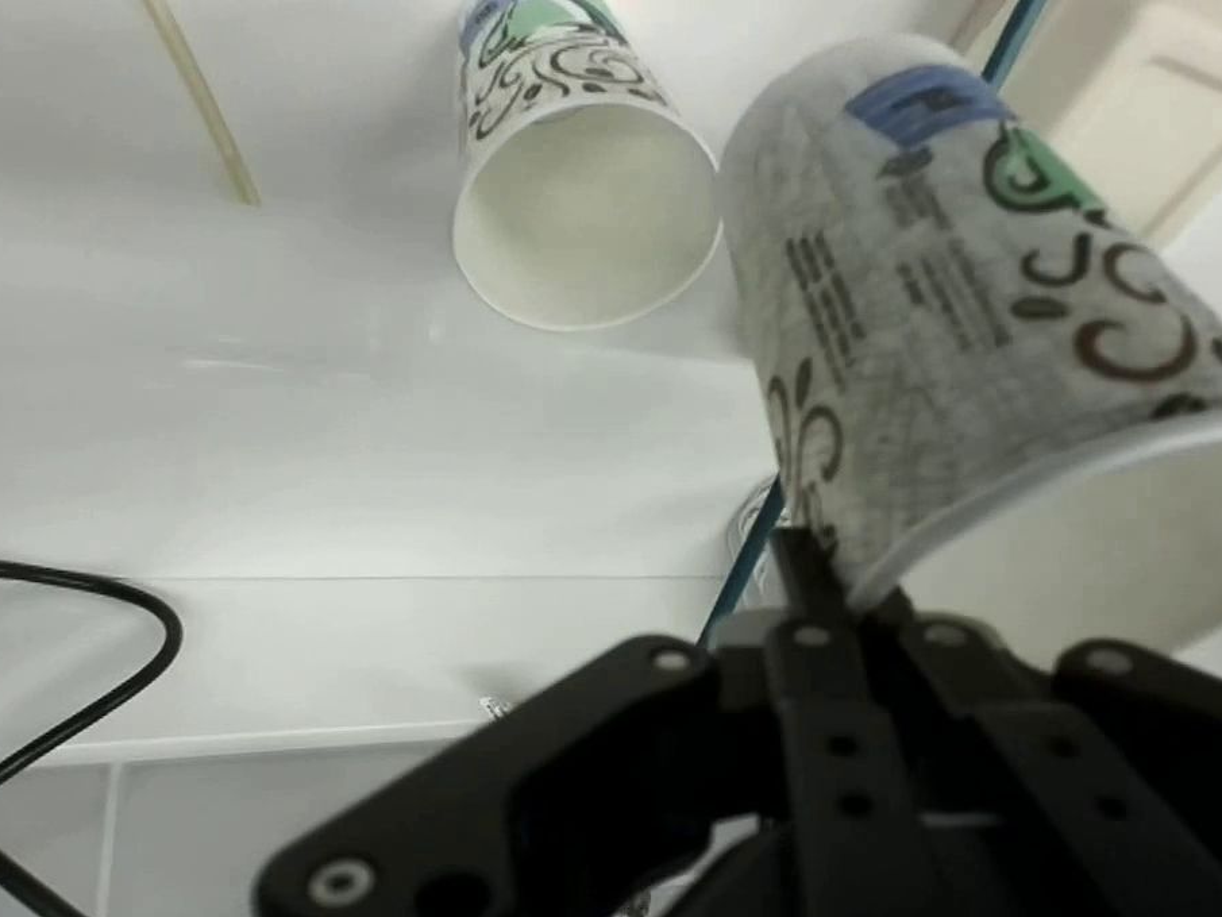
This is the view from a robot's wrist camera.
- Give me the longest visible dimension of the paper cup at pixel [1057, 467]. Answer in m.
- 0.130m
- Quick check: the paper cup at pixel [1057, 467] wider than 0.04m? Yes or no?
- yes
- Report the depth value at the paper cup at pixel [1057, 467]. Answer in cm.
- 12.2cm
